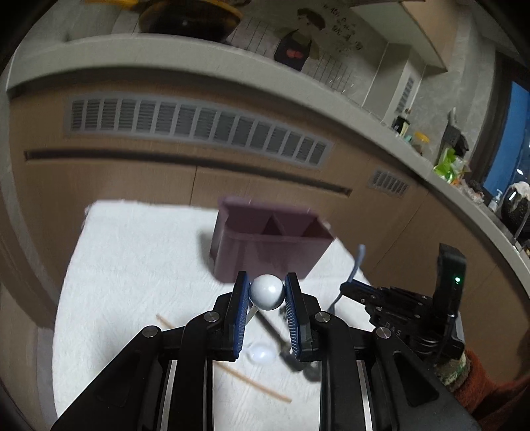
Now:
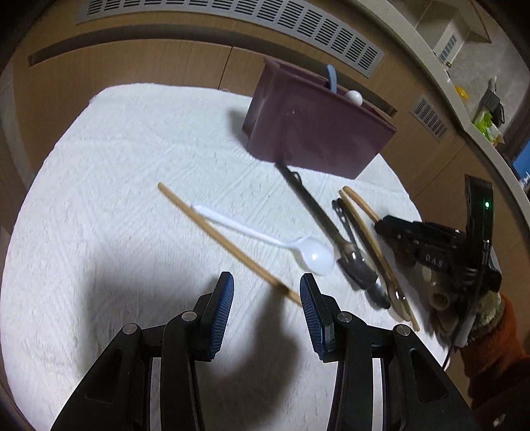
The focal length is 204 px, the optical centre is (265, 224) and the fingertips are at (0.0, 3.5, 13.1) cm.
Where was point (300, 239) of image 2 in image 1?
[251, 345]
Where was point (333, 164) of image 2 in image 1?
[285, 270]
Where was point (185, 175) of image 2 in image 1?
[172, 305]
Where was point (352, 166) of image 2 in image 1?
[302, 267]
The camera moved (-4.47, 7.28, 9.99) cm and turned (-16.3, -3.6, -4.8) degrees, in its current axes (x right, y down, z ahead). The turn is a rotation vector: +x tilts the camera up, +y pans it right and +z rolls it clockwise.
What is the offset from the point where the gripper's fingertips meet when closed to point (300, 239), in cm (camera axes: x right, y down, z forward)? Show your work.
Same point in image 1: (251, 345)
Lens distortion: too large to triangulate
Depth by eye: about 18.1 cm
Right of the camera = (x - centre x) * depth / focal length = (300 - 265) * 18.1 / 204 = 3.1 cm
Down from the camera = (y - centre y) * depth / focal length = (239 - 224) * 18.1 / 204 = 1.3 cm
From the fingertips = (right, down, depth) - fingertips = (3.1, 1.3, 18.1) - (0.0, 3.5, 13.1) = (3.1, -2.2, 5.0) cm
Would closing now pinch that exact spot? no
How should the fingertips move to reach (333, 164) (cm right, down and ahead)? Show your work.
Same point in image 1: (285, 270)
Lens distortion: too large to triangulate
Depth by eye: about 25.4 cm
Right of the camera: about 9.0 cm
Down from the camera: about -7.9 cm
From the fingertips = (right, down, depth) - fingertips = (9.0, -7.9, 25.4) - (0.0, 3.5, 13.1) = (9.0, -11.4, 12.3) cm
Would closing now pinch that exact spot? no
